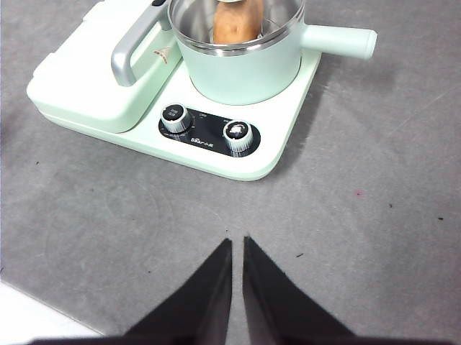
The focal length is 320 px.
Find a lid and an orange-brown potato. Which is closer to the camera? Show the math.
Lid: at (74, 88), depth ≈ 42.2 cm
Orange-brown potato: at (238, 19), depth ≈ 37.6 cm
Depths: 37.6 < 42.2
Closer: orange-brown potato
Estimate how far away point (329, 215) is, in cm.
38.4
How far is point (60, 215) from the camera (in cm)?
43.4
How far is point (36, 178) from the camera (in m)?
0.47
